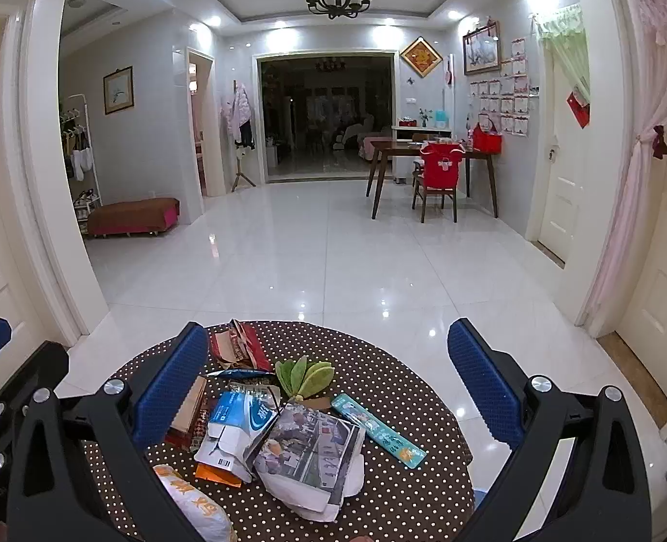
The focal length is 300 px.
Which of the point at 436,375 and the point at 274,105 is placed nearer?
the point at 436,375

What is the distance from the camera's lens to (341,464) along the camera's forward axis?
0.289 meters

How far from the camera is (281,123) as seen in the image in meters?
4.995

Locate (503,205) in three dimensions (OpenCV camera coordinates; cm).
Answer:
(187.5, -67.4, 286.9)

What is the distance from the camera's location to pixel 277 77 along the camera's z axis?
4456 millimetres

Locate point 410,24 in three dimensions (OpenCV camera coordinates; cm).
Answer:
(120.7, -366.0, 326.6)

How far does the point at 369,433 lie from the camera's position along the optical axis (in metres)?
0.347

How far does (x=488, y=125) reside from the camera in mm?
2887

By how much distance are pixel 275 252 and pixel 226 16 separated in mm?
3334

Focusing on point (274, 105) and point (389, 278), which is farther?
point (274, 105)

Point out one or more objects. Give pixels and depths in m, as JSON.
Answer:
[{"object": "teal strip", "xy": [377, 429], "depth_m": 0.352}, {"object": "small green succulent", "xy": [305, 376], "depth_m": 0.410}, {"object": "crumpled red-brown wrapper", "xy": [234, 350], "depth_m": 0.460}, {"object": "torn blue-white carton", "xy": [232, 429], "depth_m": 0.314}, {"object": "crumpled printed paper", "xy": [312, 461], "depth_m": 0.287}]

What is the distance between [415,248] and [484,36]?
9.109 feet

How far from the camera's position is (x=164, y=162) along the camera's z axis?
2906 millimetres

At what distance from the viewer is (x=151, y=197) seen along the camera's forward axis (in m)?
3.059

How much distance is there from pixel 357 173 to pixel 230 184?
6.831ft

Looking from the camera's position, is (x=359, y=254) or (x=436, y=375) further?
(x=359, y=254)

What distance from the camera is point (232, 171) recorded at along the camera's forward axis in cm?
438.6

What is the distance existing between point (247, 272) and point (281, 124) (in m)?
3.908
